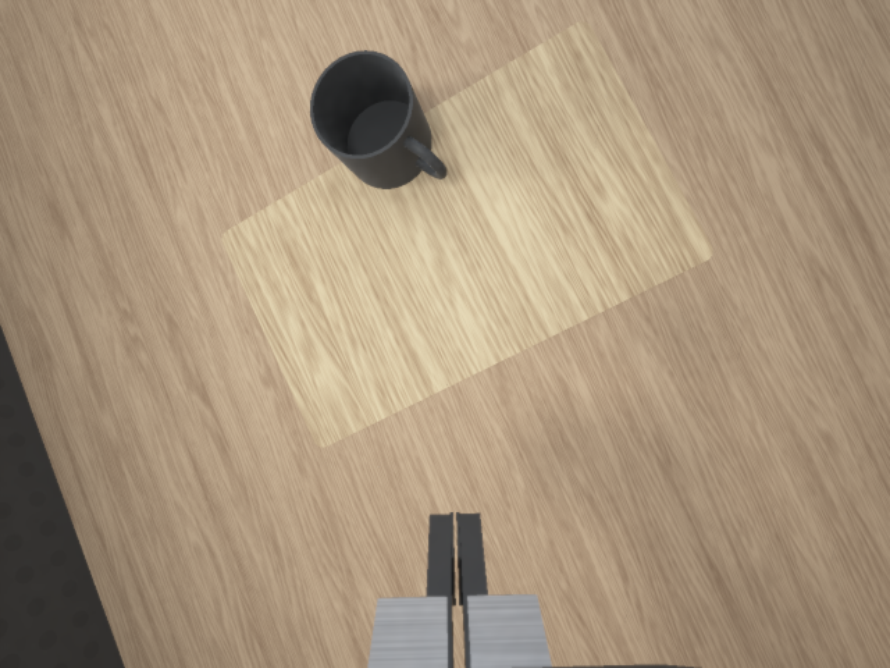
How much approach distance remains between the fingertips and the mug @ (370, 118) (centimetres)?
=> It's 40.0 centimetres.
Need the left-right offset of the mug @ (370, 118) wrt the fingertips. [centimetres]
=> 7.6 centimetres left, approximately.
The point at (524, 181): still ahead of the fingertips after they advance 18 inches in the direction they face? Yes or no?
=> no
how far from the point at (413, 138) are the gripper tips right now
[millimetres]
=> The point at (413, 138) is 334 millimetres away.
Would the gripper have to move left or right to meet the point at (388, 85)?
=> For the point at (388, 85), it's left.
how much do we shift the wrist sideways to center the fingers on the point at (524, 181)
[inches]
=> Best guess: 2.9 inches right.
